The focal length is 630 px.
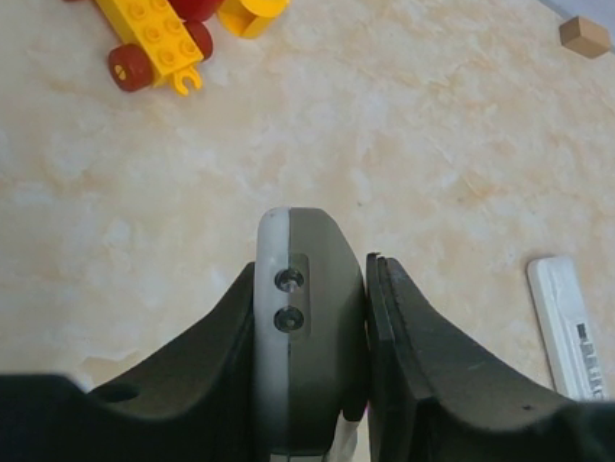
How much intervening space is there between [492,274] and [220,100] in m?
0.255

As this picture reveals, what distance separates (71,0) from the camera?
1.226 ft

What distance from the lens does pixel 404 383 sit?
9.0 cm

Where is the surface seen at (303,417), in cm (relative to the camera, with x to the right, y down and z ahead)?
(-0.1, 3.0, 10.3)

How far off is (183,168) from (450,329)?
0.302 meters

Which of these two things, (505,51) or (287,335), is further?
(505,51)

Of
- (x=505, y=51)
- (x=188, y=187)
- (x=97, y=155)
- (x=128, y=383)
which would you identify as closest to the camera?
(x=128, y=383)

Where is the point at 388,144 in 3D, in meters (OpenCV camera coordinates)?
(0.063, -0.067, 0.476)

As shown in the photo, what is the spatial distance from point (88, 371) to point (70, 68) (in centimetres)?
17.3

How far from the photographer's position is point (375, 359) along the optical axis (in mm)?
116

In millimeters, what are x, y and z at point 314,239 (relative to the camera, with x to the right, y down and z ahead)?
(1, 2, 120)

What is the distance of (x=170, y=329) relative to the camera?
360mm

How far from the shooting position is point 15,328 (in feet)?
1.053

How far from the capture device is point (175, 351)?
9.4 centimetres

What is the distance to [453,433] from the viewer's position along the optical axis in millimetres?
64

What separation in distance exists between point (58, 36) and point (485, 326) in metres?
0.360

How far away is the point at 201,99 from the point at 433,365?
341mm

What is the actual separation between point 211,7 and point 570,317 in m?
0.365

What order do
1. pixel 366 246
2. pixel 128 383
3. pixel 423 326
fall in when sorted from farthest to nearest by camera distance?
pixel 366 246 → pixel 423 326 → pixel 128 383

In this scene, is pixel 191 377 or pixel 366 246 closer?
pixel 191 377

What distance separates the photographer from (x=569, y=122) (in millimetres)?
605

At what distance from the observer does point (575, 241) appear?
56.4cm

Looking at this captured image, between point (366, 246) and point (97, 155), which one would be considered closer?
point (97, 155)
